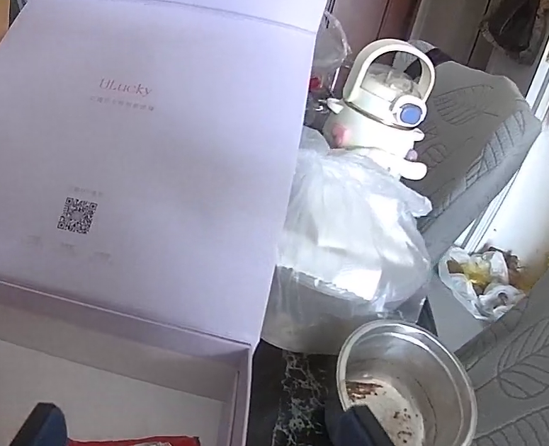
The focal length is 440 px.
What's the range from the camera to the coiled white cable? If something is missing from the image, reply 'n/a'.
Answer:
n/a
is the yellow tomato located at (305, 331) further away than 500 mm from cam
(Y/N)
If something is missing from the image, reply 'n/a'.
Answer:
n/a
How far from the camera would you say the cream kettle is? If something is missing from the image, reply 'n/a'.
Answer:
about 410 mm
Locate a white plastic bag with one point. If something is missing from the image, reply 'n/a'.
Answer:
(353, 241)
